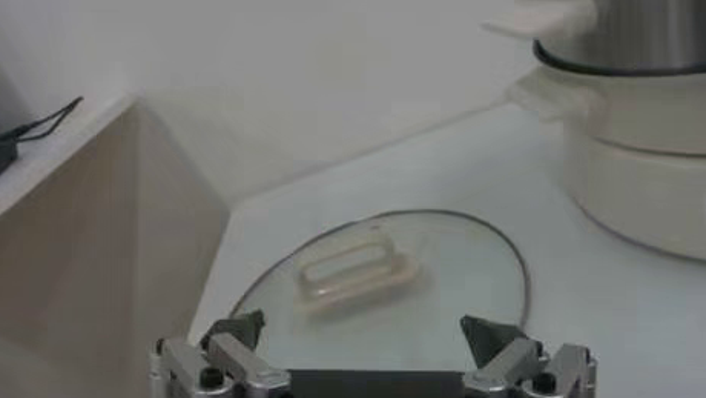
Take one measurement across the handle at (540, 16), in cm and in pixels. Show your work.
Actual size: about 6.0 cm
Edges: (504, 16), (596, 16)
Size in pixels = 596 - 504 = 92 px
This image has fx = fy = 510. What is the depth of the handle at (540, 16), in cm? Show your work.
Depth = focal length * actual size / size in pixels = 510 * 6.0 / 92 = 33.3 cm
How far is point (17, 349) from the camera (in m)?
0.883
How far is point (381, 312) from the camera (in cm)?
42.9
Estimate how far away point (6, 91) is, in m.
0.689
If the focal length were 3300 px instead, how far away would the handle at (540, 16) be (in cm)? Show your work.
Depth = focal length * actual size / size in pixels = 3300 * 6.0 / 92 = 215.2 cm
